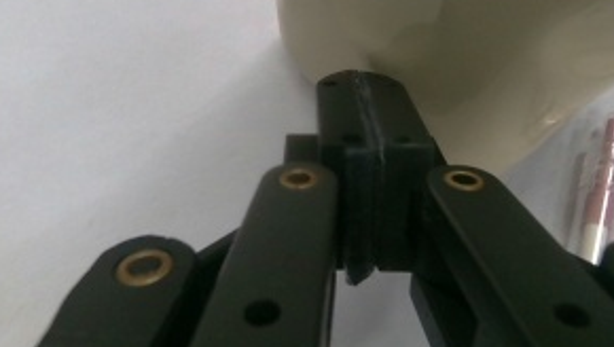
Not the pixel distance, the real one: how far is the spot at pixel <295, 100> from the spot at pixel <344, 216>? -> 62mm.
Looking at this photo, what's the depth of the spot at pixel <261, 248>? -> 65mm.
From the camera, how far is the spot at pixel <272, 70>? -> 145mm.
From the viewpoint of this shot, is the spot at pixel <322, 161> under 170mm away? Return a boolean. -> True
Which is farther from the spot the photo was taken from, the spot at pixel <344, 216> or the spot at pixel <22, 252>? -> The spot at pixel <22, 252>.
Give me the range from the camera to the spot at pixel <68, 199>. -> 129mm.
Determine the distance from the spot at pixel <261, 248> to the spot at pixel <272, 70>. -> 91mm.
